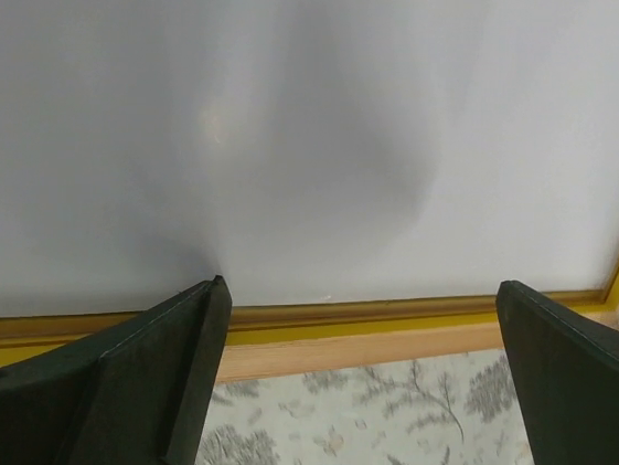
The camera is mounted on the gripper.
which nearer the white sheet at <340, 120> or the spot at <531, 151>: white sheet at <340, 120>
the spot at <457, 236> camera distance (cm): 19.1
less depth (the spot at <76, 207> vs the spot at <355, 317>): spot at <76, 207>
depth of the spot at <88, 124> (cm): 13.1
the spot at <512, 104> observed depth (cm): 17.3
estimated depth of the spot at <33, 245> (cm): 14.0
